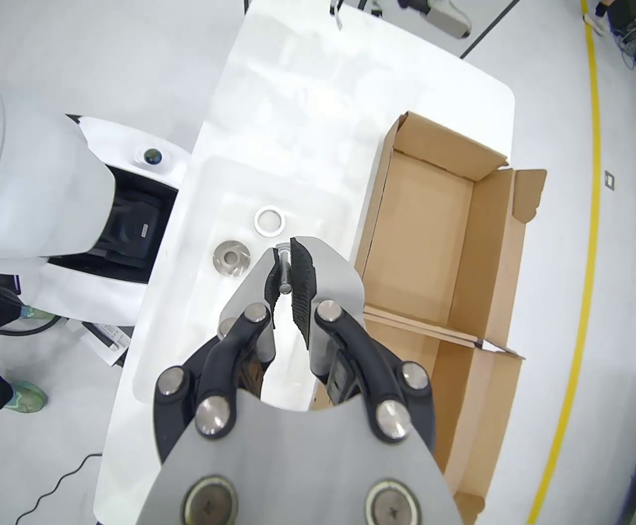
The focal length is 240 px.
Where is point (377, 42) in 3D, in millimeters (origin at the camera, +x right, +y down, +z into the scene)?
(139, -418, 444)

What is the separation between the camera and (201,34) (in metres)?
1.078

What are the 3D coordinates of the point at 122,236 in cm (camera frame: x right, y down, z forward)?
(-55.9, -5.7, 71.7)

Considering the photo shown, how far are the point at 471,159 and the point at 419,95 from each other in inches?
6.58

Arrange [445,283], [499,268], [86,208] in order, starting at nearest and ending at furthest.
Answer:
[86,208]
[499,268]
[445,283]

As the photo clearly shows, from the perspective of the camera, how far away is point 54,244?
0.299 m

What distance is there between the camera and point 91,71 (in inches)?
39.37

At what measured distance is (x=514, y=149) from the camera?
52.76 inches

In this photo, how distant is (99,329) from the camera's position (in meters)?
0.868

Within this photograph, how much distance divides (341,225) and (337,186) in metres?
0.068

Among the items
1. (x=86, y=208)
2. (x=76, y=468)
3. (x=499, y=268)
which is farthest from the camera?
(x=76, y=468)

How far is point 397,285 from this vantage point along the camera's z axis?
41.5 centimetres

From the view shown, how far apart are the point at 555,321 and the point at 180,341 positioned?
193.3 cm

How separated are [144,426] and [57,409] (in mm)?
1020

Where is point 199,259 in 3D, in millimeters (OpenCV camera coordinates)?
(-164, 7, 367)

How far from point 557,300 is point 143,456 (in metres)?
2.002

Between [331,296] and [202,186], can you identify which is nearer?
[331,296]

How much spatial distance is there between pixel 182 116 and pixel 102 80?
0.411m

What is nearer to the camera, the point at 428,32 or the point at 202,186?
the point at 202,186

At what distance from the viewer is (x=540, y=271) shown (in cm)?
131.2

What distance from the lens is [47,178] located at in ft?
0.843

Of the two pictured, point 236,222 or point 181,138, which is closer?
point 236,222

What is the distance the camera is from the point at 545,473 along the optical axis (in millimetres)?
1220
